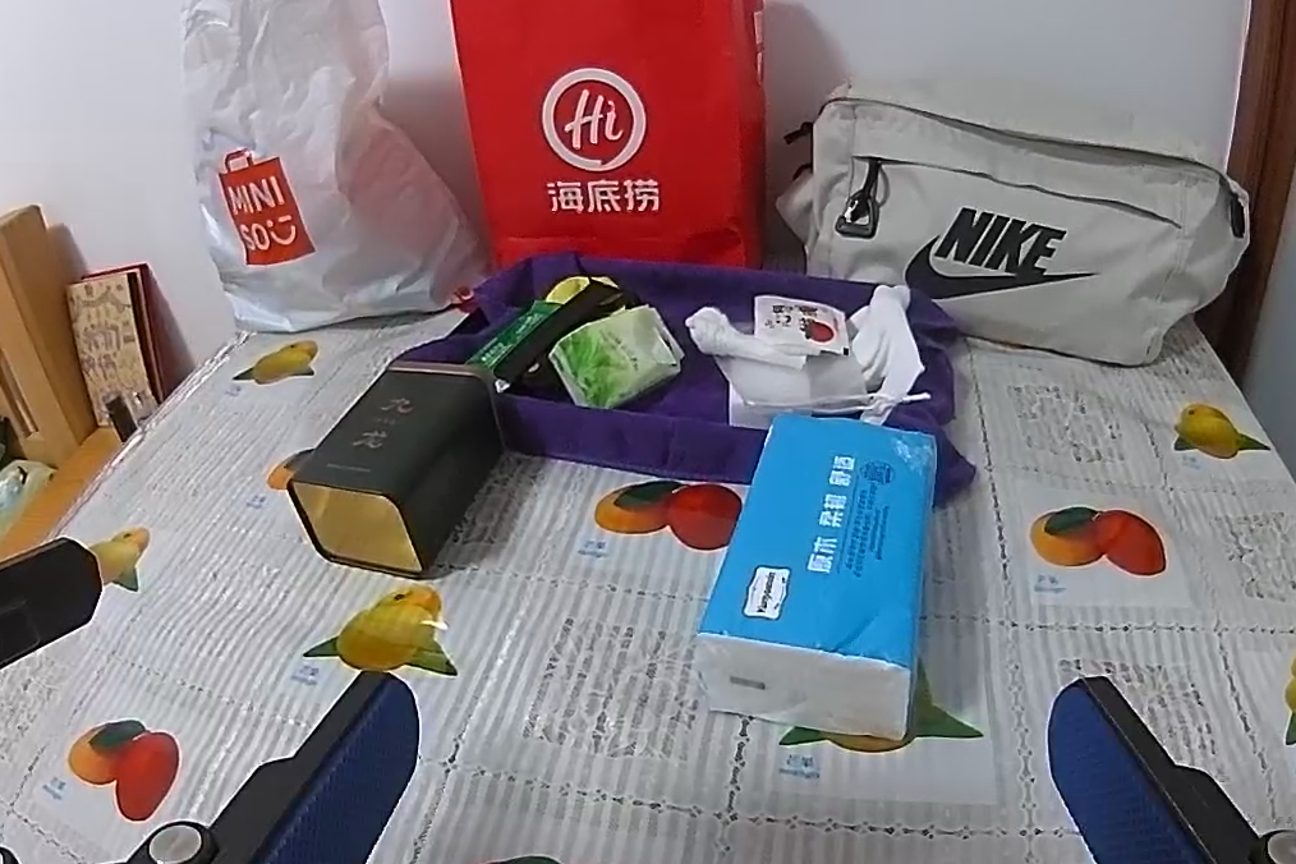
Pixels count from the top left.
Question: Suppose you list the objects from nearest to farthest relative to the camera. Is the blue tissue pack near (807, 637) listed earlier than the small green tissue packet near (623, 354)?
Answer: yes

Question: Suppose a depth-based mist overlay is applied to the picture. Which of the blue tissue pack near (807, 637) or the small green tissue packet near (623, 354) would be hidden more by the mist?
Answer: the small green tissue packet

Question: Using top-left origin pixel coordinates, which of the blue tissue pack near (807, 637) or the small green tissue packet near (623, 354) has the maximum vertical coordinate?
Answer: the blue tissue pack

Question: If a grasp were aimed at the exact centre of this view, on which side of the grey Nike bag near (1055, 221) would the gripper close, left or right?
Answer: left

